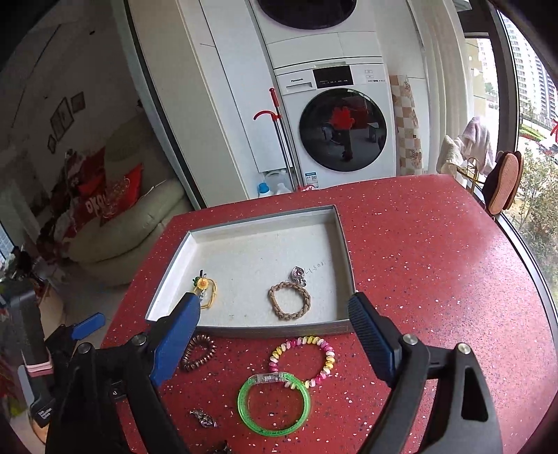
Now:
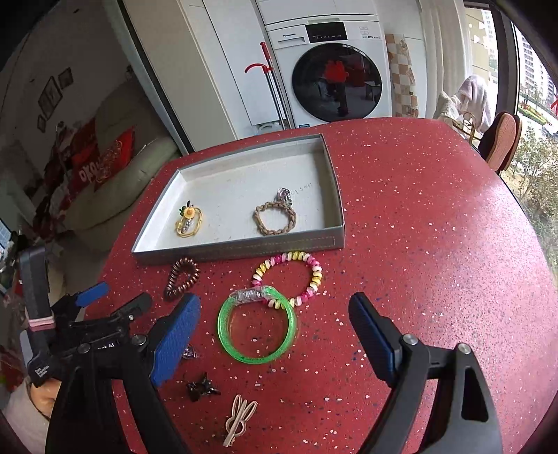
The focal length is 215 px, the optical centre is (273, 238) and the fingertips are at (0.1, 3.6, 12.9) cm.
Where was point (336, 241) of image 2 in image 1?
[348, 329]
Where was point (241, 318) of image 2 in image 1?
[259, 395]
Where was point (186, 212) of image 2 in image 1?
[199, 283]
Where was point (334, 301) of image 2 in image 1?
[344, 382]
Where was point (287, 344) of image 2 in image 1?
[301, 419]
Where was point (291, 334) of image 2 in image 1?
[305, 411]
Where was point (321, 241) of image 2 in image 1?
[334, 329]
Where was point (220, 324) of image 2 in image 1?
[239, 401]
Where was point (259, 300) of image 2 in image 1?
[276, 381]
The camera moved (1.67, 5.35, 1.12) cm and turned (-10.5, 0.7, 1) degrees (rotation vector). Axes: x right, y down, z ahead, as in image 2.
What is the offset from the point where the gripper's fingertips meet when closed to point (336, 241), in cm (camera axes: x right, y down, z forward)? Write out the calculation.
Same point in image 1: (348, 329)
Lens distortion: too large to triangulate
Depth ≈ 21.3 cm
Right of the camera ≈ 6.5 cm
Down from the camera ≈ 0.3 cm
From the fingertips = (right, down, depth) - fingertips = (6.5, 0.3, 21.3) - (0.1, 3.6, 12.9) = (6.4, -3.3, 8.4) cm
Between the fingers? no
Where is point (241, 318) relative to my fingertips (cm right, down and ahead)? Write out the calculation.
Same point in image 1: (259, 395)
Lens distortion: too large to triangulate
Depth ≈ 20.6 cm
Right of the camera ≈ -3.2 cm
Down from the camera ≈ 8.1 cm
From the fingertips = (right, down, depth) - fingertips = (-3.2, 8.1, 20.6) - (0.1, 3.6, 12.9) = (-3.3, 4.5, 7.7) cm
Between the fingers? no
